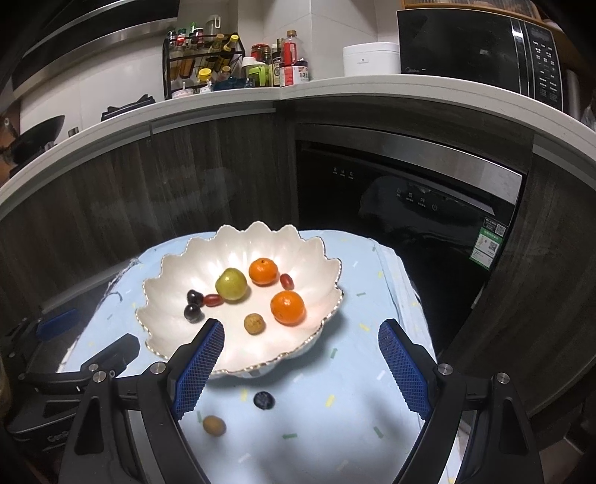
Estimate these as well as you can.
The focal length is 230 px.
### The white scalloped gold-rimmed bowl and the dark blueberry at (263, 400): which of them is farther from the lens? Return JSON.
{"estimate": "white scalloped gold-rimmed bowl"}

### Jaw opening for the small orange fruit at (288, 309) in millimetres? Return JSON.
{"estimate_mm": 43}

